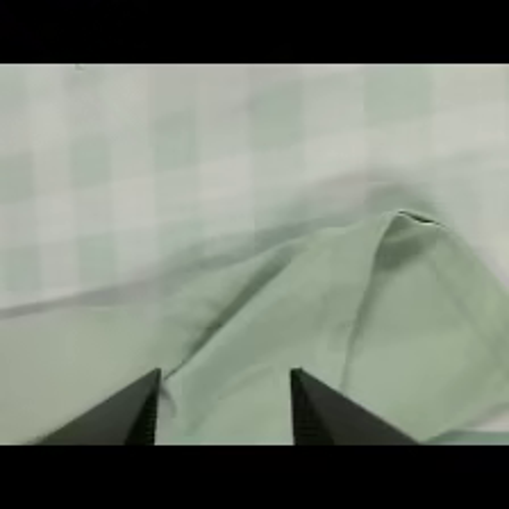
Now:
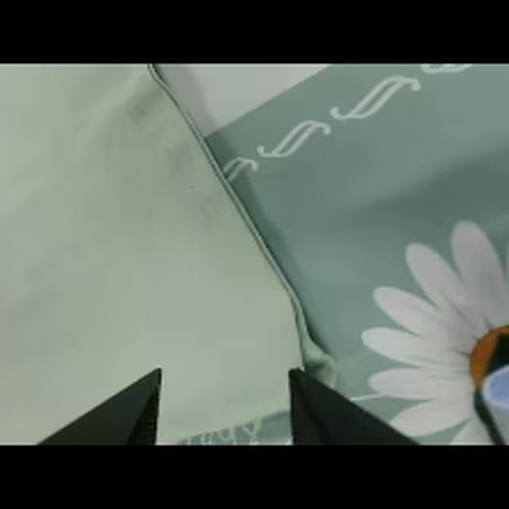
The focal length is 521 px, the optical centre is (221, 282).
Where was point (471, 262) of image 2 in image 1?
out of view
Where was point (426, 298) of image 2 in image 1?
out of view
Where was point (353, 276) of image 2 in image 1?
out of view
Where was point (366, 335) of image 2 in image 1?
out of view
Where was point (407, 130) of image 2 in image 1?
out of view
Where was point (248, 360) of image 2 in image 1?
out of view
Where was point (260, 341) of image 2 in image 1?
out of view
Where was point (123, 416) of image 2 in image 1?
on the gripper
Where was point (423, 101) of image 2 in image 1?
out of view
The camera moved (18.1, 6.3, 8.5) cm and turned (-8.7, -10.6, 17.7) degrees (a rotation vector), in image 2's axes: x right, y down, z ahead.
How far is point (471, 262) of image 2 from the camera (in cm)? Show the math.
Same point in image 1: out of view, so can't triangulate
Estimated depth ≈ 19.1 cm
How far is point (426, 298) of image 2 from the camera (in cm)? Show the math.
Same point in image 1: out of view, so can't triangulate
Estimated depth ≈ 20.3 cm
